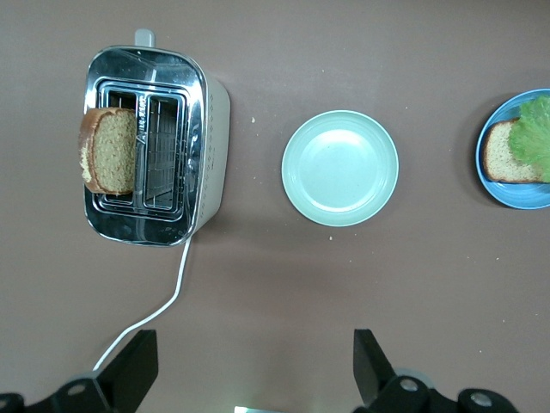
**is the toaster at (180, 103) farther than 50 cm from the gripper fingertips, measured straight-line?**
No

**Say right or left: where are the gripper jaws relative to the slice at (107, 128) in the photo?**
Right

